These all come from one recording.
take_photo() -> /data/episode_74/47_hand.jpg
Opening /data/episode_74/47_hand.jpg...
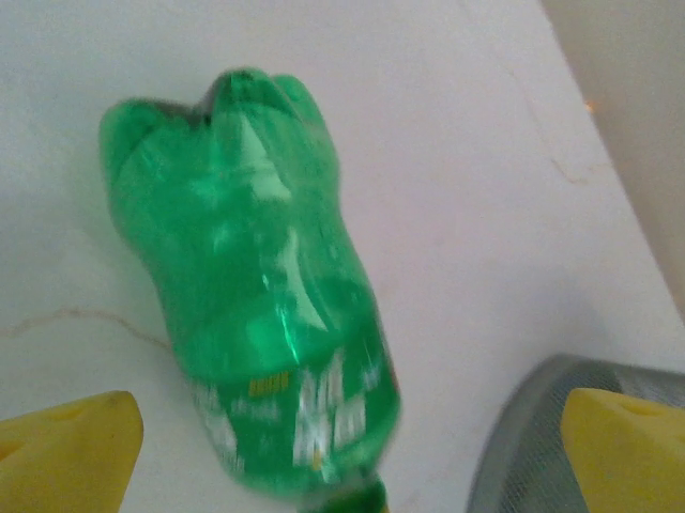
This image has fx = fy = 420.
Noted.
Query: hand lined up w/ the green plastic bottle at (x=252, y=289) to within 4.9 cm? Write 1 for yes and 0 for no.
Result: 1
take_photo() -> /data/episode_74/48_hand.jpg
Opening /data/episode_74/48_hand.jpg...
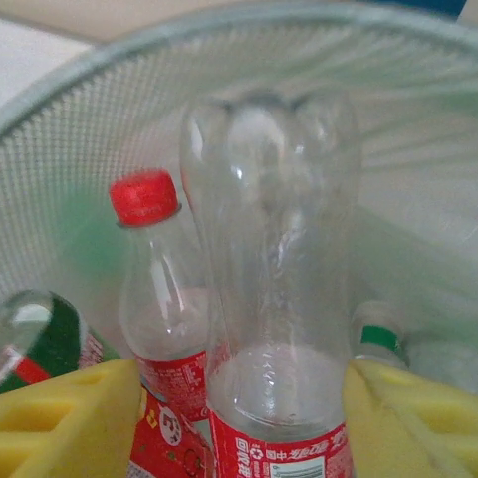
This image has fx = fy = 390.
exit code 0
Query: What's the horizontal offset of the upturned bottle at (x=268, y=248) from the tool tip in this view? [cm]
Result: right by 1.0 cm
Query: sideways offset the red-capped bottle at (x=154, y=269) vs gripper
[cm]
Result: left by 4.1 cm
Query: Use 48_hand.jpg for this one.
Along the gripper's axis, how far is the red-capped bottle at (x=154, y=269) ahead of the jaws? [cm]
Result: about 8.9 cm
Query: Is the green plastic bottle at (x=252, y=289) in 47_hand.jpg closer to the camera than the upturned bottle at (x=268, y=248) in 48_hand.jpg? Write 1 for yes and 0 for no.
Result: 1
